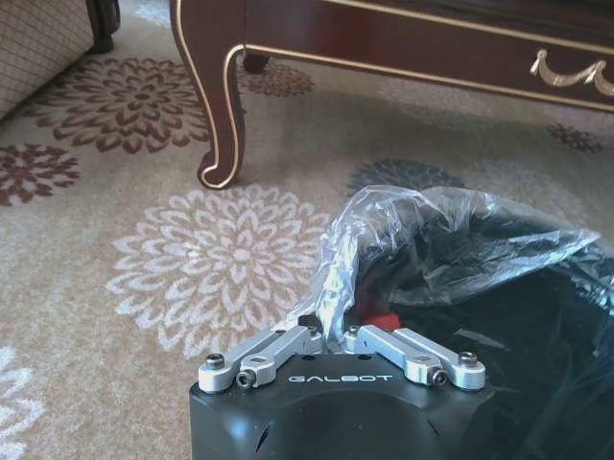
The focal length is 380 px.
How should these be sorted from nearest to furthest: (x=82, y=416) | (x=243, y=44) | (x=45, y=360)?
(x=82, y=416), (x=45, y=360), (x=243, y=44)

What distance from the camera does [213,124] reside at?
72.2 centimetres

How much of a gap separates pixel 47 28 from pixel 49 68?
9.1cm

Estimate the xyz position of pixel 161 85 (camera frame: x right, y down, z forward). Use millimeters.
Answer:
(-439, -448, 1127)

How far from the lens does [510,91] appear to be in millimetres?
670

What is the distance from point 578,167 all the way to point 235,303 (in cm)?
117.3

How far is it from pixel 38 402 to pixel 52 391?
17 millimetres

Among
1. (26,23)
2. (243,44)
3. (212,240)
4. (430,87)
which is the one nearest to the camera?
(243,44)

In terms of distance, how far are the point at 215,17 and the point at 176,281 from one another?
1.414 ft

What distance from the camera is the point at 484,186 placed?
1.009 m

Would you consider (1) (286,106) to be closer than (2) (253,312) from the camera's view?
No

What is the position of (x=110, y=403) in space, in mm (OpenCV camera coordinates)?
(-253, 217, 481)

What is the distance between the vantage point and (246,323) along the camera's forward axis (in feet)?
1.964

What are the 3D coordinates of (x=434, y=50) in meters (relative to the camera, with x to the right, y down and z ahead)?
(0.210, -0.308, 0.624)

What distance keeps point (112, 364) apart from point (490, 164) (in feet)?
3.533

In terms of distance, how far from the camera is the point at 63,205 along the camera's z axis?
71.3 centimetres

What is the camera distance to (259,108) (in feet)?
3.689

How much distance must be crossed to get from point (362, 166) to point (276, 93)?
43.3 cm

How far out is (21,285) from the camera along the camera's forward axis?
0.580 metres

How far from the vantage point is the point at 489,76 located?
0.653 m

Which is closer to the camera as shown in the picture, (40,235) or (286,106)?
(40,235)

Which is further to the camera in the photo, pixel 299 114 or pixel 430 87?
pixel 430 87

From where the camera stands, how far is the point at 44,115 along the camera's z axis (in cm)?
91.6
